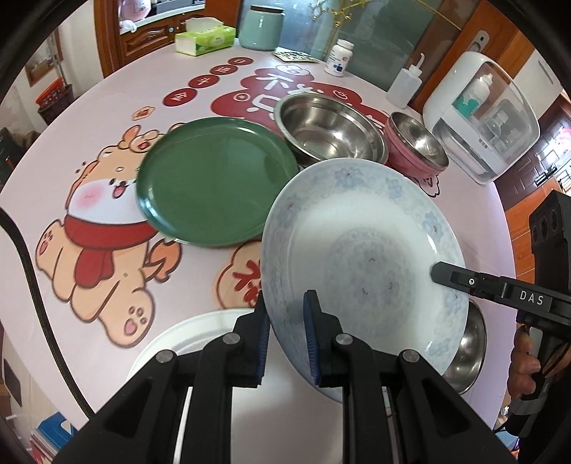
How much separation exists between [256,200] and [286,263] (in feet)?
0.361

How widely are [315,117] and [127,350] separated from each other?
0.361m

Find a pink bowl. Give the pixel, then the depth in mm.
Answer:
[417,167], 261 mm

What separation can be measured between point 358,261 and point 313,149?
0.192 metres

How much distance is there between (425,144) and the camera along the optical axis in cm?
29.1

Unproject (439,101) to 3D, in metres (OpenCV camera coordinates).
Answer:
(0.361, -0.327, 0.335)

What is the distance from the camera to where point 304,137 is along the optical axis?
27.8 cm

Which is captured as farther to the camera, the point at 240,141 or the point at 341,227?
the point at 240,141

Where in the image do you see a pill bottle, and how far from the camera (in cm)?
(339, 57), 36.9 cm

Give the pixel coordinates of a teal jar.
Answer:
(260, 26)

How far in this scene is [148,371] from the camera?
5.6 cm

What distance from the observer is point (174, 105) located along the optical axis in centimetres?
26.9

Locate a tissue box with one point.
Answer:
[205, 37]

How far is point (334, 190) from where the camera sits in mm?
156

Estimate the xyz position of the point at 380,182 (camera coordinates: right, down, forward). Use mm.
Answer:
(79, -49, 163)

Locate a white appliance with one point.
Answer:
(481, 118)

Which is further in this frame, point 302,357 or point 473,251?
point 473,251

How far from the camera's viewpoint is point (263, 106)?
0.302 m

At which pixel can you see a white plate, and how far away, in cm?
(186,338), 14.8 cm

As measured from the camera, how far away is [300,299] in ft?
0.437

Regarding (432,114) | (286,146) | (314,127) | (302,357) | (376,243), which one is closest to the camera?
(302,357)

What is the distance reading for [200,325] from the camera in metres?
0.155

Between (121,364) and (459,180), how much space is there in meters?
0.659
